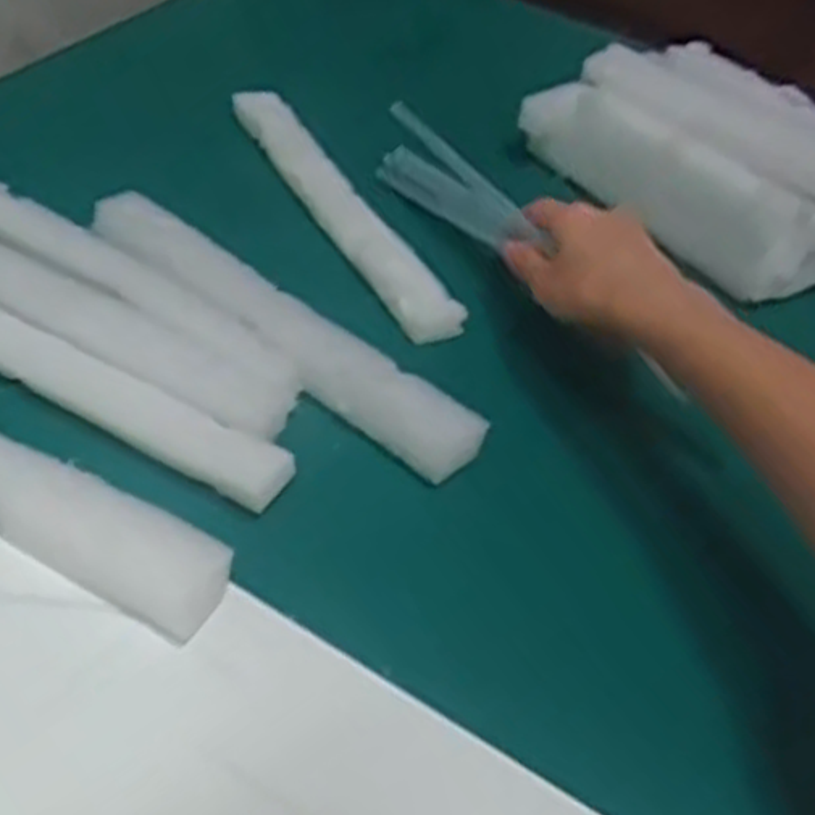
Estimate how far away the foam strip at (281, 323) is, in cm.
56.6
